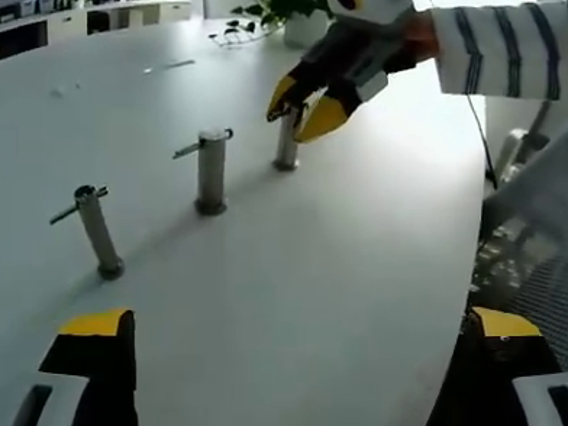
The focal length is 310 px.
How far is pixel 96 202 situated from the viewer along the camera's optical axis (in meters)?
0.142

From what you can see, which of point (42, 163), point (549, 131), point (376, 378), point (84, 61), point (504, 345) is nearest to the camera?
point (504, 345)

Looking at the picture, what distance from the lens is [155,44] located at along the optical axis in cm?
66.6

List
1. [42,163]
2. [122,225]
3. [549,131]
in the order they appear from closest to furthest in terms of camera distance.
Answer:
[122,225] < [42,163] < [549,131]

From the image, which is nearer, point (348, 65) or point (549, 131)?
point (348, 65)

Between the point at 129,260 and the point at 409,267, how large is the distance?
0.205m

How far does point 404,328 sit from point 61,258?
23.9cm

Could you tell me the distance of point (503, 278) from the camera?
24.3 cm

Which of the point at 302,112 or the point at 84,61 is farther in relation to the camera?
the point at 84,61

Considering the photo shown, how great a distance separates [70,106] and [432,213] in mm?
486

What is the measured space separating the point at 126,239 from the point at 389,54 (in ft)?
0.881

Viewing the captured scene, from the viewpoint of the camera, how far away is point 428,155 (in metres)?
0.380

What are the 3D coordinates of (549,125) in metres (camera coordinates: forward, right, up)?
(1.001, 1.271, 0.375)

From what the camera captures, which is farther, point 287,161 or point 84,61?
point 84,61

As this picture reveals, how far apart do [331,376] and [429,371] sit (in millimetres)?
64

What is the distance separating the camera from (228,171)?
0.283 m

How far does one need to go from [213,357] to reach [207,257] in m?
0.073

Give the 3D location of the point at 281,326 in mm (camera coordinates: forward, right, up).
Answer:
(174, -2, -68)

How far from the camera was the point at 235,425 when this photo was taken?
0.410ft

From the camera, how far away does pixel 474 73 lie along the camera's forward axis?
25.0 centimetres

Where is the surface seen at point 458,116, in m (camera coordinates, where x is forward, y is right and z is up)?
(0.566, 0.383, 0.202)

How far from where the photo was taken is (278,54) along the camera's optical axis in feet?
2.312

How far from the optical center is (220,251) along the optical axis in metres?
0.210
